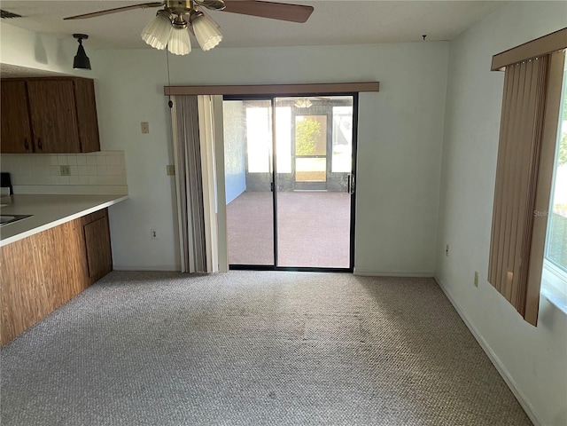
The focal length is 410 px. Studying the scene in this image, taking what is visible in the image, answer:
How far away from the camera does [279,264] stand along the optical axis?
15.4 ft

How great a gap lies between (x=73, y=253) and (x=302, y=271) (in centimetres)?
231

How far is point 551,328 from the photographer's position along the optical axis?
206 cm

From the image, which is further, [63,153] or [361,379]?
[63,153]

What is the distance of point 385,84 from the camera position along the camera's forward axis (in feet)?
13.1

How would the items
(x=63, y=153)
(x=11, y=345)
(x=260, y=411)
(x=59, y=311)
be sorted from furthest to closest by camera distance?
(x=63, y=153)
(x=59, y=311)
(x=11, y=345)
(x=260, y=411)

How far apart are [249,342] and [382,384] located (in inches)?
39.9

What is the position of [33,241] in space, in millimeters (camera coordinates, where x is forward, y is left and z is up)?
(3271, 2013, -232)

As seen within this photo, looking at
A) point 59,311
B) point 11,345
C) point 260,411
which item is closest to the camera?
point 260,411

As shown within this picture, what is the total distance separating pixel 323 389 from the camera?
2.50 meters

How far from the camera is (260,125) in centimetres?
454

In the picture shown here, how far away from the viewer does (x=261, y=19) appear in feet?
9.74

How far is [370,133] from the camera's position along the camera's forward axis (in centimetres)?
408

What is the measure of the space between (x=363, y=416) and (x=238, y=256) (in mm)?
2846

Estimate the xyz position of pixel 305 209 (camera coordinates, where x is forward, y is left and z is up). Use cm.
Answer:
(563, -30, 6)

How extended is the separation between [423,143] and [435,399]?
8.19 ft

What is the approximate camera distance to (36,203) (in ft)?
13.1

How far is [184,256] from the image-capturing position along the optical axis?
177 inches

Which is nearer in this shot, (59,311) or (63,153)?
(59,311)

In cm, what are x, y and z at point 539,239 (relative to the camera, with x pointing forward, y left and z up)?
(204, -129, -13)

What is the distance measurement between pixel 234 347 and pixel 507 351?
1.81 meters

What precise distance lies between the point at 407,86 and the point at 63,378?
3741 millimetres
